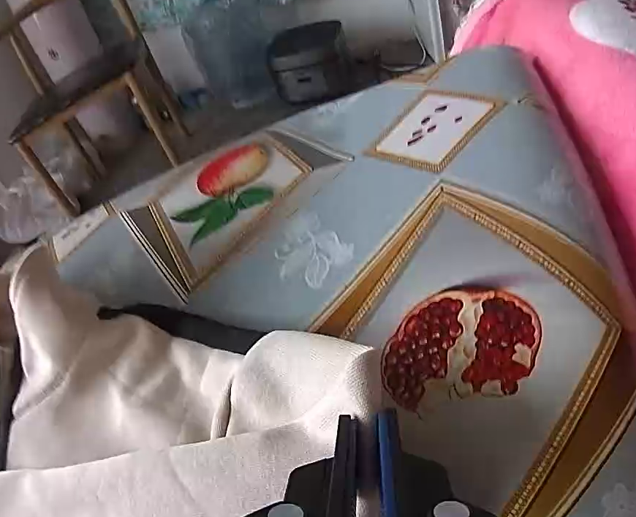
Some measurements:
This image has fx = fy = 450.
Q1. distance camera the point at (232, 199)
(Unit: centimeters) No need to be exact. Leave out the unit.
A1. 27

Q2. Estimate the distance from the camera to the point at (41, 442). (Unit: centimeters) No need to be exact. Leave out the unit.
A2. 19

Q3. How far does the point at (582, 257) lie from the point of view of this shot? (Unit: centimeters) No need to be exact. Leave out the unit.
A3. 15

Q4. How far is the point at (280, 58) located from the point at (38, 308)? (Unit: centimeters) No need to be exact. Leave out the unit.
A4. 121

Q5. I'd like to know the distance between the point at (232, 199) and the point at (393, 255). (Unit: centimeters) No need to be exact. Leave out the unit.
A5. 12

Q6. If I'm looking through this camera, how far away is the point at (393, 255)? (Unit: centimeters) No need to be exact. Leave out the unit.
A6. 19

Q7. Please tell me whether the point at (280, 58) or the point at (38, 308) is farther from the camera.
A7. point at (280, 58)

